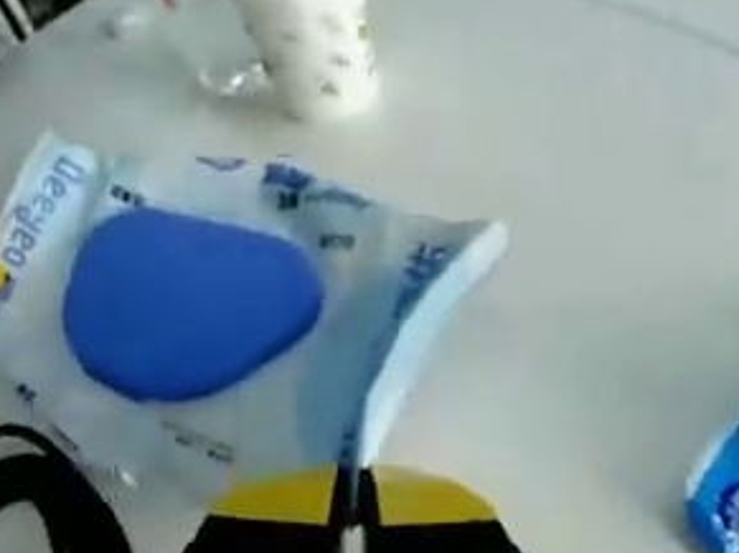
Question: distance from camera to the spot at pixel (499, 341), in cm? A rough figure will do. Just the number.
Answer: 17

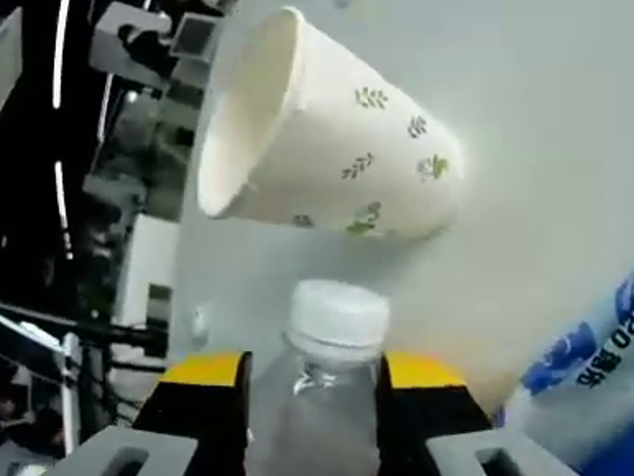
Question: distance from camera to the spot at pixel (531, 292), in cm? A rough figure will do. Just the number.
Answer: 9

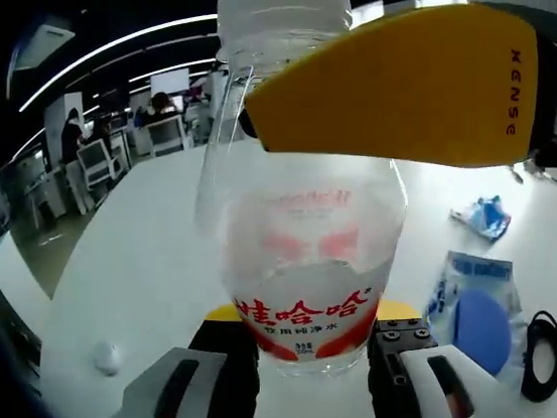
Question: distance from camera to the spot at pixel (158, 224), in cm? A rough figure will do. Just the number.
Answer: 34

